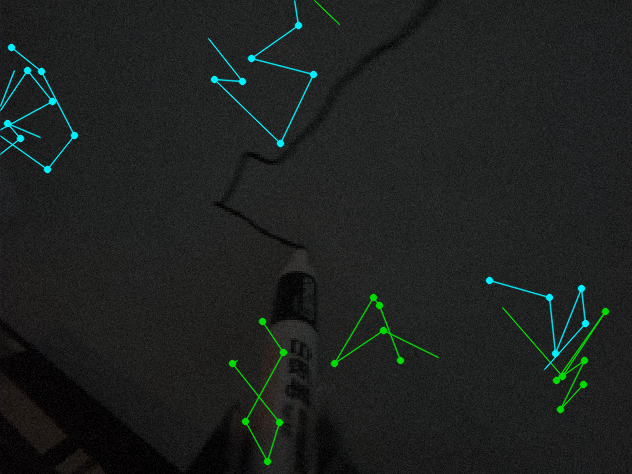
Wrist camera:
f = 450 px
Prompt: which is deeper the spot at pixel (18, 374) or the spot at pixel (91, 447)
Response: the spot at pixel (18, 374)

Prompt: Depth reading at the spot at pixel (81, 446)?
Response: 0.405 meters

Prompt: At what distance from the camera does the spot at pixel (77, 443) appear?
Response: 0.409 meters

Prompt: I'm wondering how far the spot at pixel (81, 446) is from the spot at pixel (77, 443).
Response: 0.007 meters

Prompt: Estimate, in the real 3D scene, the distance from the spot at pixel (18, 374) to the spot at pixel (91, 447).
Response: 0.143 meters

